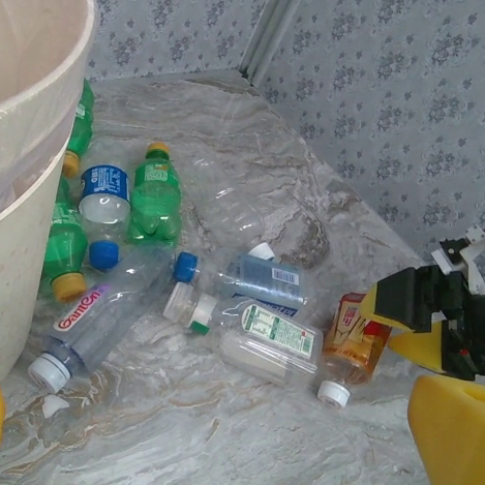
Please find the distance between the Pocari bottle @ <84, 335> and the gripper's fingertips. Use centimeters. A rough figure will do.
27 cm

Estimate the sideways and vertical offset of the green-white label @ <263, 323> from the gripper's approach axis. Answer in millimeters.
right by 60 mm and down by 169 mm

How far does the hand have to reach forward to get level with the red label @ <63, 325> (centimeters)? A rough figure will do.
21 cm

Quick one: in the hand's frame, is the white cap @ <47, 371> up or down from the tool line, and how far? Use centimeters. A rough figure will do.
down by 16 cm

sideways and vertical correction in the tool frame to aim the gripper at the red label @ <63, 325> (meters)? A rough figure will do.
left by 0.12 m and down by 0.14 m

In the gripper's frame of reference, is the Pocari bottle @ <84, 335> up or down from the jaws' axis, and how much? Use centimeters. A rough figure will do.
down by 14 cm

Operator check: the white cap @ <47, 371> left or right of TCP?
left

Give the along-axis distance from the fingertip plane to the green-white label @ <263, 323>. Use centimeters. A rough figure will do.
27 cm

